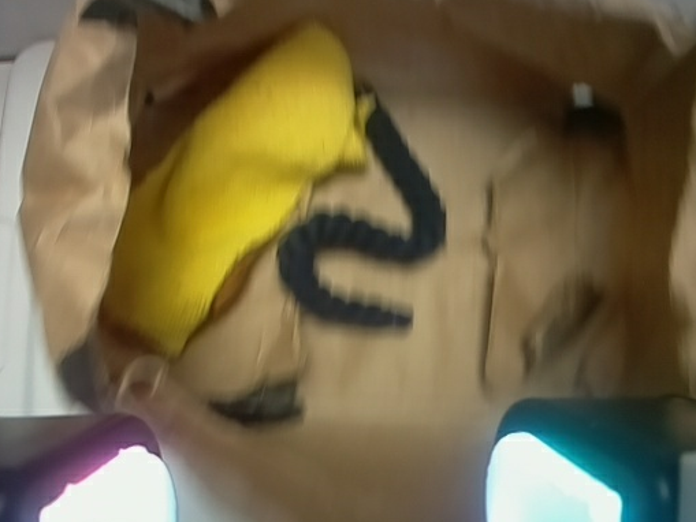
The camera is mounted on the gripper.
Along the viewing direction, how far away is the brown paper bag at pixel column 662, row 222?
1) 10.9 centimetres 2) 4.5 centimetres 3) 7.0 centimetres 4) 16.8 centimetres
4)
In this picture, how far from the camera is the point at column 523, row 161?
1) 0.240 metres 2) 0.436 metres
1)
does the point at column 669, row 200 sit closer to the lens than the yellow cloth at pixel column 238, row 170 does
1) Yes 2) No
1)
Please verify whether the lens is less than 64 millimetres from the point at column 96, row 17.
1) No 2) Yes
1)
